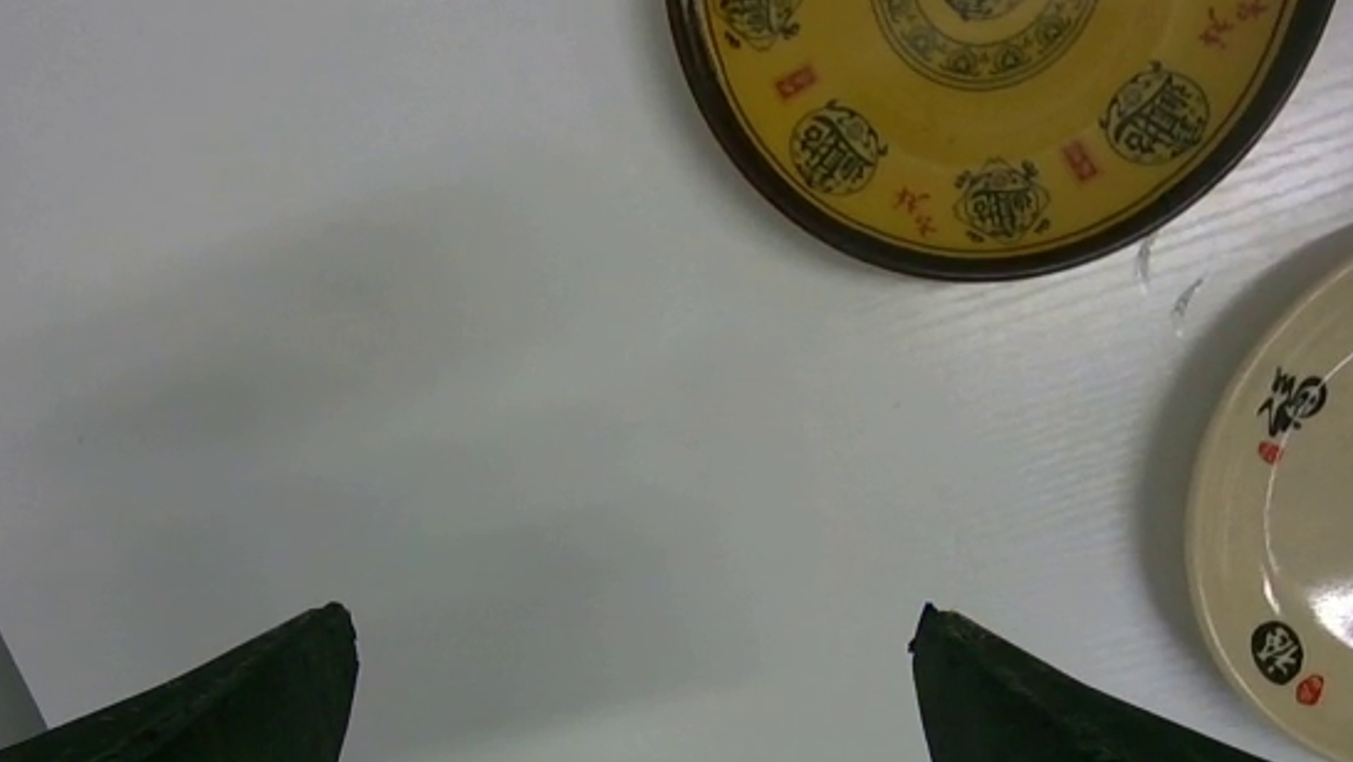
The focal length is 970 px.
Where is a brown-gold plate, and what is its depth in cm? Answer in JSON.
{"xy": [1000, 65], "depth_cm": 23.3}
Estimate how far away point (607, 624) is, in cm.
28.0
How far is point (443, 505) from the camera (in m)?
0.27
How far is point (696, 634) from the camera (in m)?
0.28
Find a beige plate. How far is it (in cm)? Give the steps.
Position in the image: (1346, 560)
Edge pixels: (1320, 283), (1320, 753)
Apparent size = 753 - 283 = 470 px
Actual size ≈ 12.5 cm
Depth = focal length × actual size / apparent size = 970 × 12.5 / 470 = 25.8 cm
